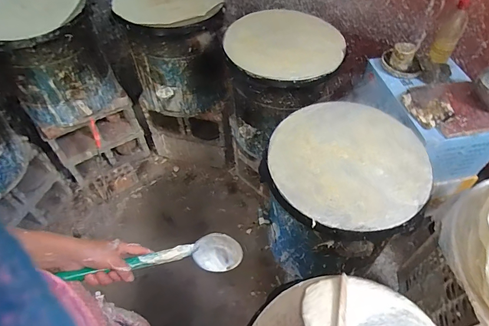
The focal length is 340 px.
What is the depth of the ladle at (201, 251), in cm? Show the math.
Opposite edges: (55, 274), (242, 261)
Actual span: about 32.9 cm
Span in the image = sqrt((242 - 55)^2 + (274 - 261)^2) = 187 px
Depth = focal length * actual span / span in the image = 340 * 32.9 / 187 = 59.8 cm
